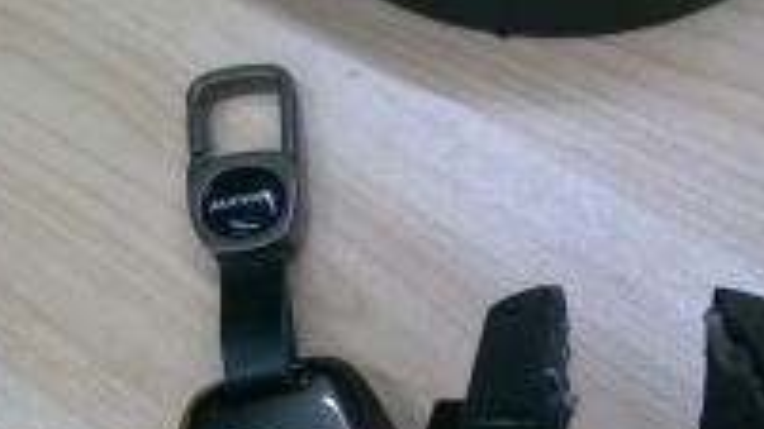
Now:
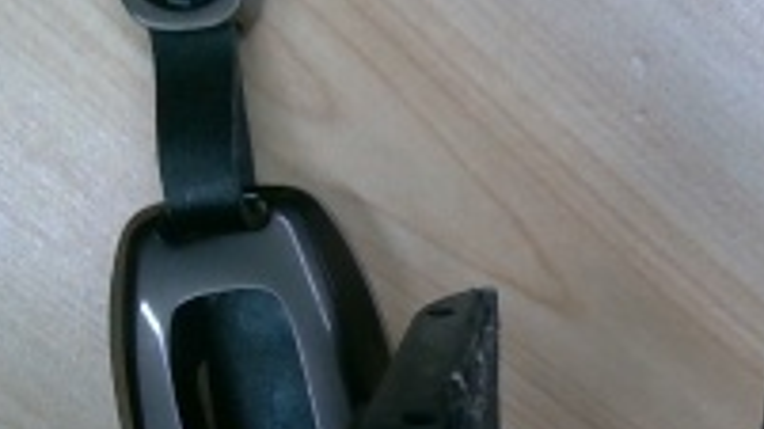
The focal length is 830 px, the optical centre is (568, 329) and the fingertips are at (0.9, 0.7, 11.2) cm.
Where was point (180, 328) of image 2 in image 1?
out of view
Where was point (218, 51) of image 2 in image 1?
[270, 263]
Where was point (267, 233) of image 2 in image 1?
[310, 390]
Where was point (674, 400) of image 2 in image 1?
out of view
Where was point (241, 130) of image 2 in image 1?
[288, 321]
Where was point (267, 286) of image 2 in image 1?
out of view
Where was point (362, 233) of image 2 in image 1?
[391, 403]
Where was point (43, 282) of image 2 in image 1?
out of view
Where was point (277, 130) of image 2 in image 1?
[317, 329]
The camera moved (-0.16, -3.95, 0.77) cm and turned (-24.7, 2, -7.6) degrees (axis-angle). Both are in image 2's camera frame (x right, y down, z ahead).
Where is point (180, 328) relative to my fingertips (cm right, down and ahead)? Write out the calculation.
Match in image 1: out of view, so can't triangulate
Depth by eye ≈ 11.9 cm
Right of the camera = (x − centre x) × depth ÷ focal length = (180 − 568) × 11.9 ÷ 830 = -5.6 cm
Down from the camera = (y − centre y) × depth ÷ focal length = (328 − 329) × 11.9 ÷ 830 = 0.0 cm
Offset = (right, down, depth) − fingertips = (-5.6, 0.0, 11.9) − (0.9, 0.7, 11.2) = (-6.5, -0.7, 0.7) cm
Would the fingertips close on that exact spot? no
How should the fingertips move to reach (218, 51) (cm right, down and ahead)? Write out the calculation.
Match in image 1: (270, 263)
Lens distortion: small
Without the rotation = (270, 263) rotated by (24.7, -2, 7.6) degrees = (227, -190)
Shift in y = -190 − 51 = -241 px
Pixels from centre = -190 − 329 = -519 px
Depth = (focal length × move down − pixels from centre × move ahead) ÷ shift = (830 × (-3.95) − (-519) × 0.77) ÷ (-241) = (-3278.5 − (-399.63)) ÷ (-241) = -2878.87 ÷ (-241) = 11.9 cm
Right of the camera = (x − centre x) × depth ÷ focal length = (218 − 568) × 11.9 ÷ 830 = -5.0 cm
Down from the camera = (y − centre y) × depth ÷ focal length = (51 − 329) × 11.9 ÷ 830 = -4.0 cm
Offset = (right, down, depth) − fingertips = (-5.0, -4.0, 11.9) − (0.9, 0.7, 11.2) = (-5.9, -4.7, 0.7) cm
Would the fingertips close on that exact spot? no
